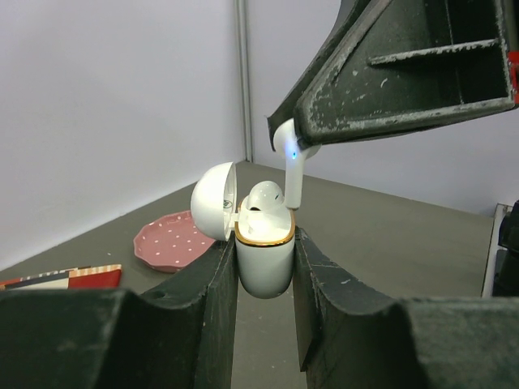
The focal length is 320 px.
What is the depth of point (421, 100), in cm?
11.6
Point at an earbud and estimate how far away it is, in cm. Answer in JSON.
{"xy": [285, 139], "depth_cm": 10.6}
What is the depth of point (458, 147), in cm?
72.4
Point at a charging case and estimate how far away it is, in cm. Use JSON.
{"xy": [262, 223], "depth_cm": 11.9}
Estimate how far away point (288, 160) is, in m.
0.105
